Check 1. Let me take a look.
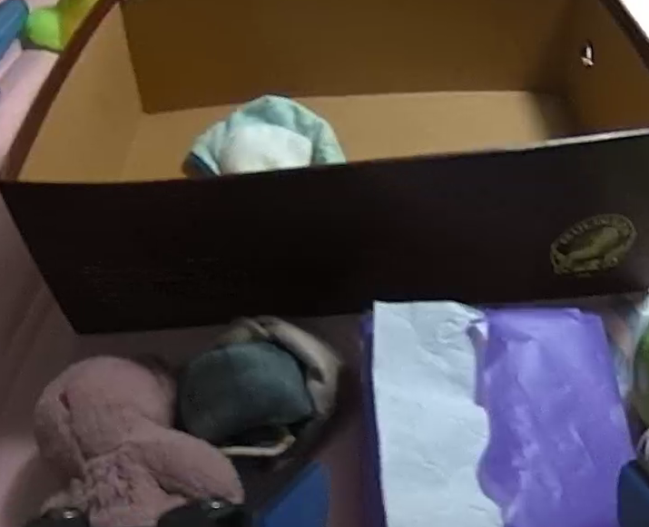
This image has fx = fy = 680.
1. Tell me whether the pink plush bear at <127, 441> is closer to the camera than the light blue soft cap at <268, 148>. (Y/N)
Y.
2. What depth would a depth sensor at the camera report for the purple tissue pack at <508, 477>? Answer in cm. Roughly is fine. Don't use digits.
Twenty-one centimetres.
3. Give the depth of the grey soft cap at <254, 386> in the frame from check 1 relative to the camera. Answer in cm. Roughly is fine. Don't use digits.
Twenty-seven centimetres.
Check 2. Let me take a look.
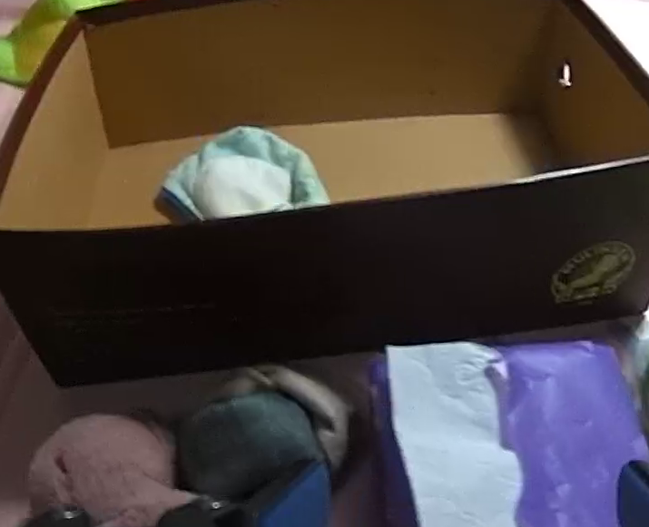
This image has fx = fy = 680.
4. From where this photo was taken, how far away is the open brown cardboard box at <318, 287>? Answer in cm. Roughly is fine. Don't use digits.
Twenty-eight centimetres.
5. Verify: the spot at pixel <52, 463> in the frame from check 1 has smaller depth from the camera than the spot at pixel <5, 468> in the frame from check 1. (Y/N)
Y.
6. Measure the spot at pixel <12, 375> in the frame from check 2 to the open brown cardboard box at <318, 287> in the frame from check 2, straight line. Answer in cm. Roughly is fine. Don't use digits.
Nineteen centimetres.
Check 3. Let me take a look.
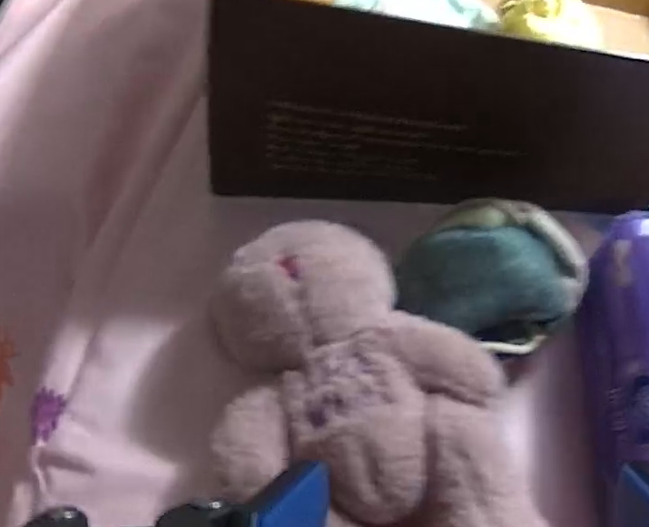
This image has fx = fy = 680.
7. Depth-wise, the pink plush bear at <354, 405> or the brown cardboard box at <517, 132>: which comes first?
The pink plush bear.
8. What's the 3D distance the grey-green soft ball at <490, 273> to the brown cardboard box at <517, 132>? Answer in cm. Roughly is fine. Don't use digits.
Seven centimetres.
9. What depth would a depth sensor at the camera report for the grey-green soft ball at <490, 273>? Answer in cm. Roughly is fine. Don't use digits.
Twenty-three centimetres.
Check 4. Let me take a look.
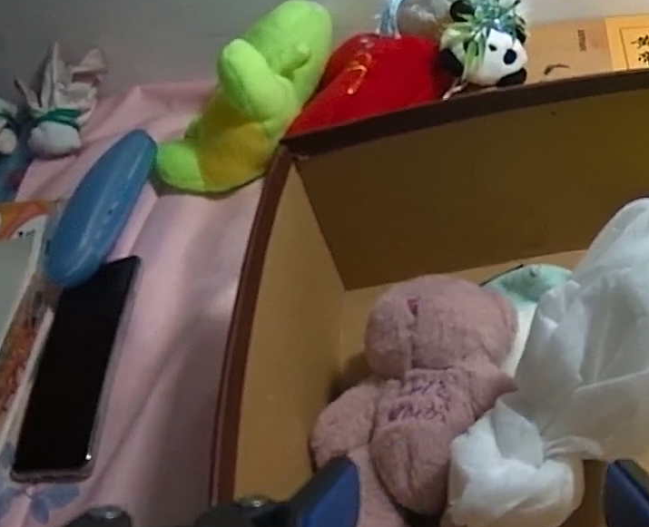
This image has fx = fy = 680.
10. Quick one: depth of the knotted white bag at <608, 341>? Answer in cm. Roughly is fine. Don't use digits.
Twenty-one centimetres.
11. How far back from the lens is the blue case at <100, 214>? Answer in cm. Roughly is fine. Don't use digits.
Forty-nine centimetres.
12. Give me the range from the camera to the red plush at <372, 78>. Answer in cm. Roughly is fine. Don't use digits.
Forty-eight centimetres.
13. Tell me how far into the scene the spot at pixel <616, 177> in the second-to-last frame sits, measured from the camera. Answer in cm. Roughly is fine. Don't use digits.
Twenty-eight centimetres.
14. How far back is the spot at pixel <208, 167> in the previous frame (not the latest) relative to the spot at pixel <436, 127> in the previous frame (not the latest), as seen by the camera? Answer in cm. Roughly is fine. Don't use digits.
Six centimetres.
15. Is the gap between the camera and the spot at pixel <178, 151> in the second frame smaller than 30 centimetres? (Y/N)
N.
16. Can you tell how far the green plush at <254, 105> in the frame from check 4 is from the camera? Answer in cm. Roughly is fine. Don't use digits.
Forty-seven centimetres.
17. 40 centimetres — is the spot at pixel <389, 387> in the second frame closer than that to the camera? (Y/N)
Y.
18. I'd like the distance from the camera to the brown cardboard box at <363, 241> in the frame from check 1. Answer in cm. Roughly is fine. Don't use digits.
Thirty centimetres.
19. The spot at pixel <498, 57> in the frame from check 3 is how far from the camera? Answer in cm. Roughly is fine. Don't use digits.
Twenty-two centimetres.
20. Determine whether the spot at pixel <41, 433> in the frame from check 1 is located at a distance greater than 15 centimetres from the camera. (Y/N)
Y.
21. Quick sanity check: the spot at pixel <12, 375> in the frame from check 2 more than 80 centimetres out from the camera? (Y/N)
N.
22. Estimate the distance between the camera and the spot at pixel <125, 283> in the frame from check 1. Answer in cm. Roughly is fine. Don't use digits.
Thirty-two centimetres.
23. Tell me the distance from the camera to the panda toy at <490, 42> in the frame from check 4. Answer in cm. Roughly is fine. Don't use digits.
Forty-eight centimetres.
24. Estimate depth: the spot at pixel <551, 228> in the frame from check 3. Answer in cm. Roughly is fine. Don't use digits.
Twenty-five centimetres.
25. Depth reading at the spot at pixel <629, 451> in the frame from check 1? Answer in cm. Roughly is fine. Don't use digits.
Twenty-two centimetres.
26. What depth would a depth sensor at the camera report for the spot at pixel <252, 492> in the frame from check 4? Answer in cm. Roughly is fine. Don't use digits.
Twenty-two centimetres.
